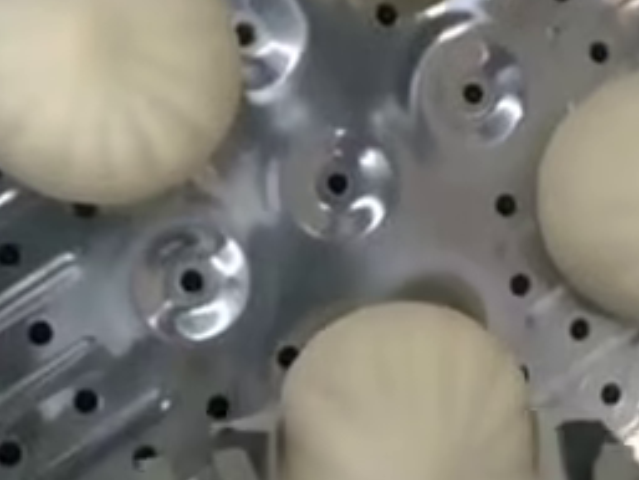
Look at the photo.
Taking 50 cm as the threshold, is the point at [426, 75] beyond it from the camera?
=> No
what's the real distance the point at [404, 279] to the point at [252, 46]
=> ~8.2 cm
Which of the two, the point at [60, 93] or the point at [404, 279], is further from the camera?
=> The point at [404, 279]
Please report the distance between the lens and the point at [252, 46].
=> ~24.3 cm
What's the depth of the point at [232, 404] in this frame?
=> ~23.8 cm
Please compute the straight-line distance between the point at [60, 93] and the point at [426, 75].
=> ~10.6 cm
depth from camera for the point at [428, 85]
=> ~24.6 cm
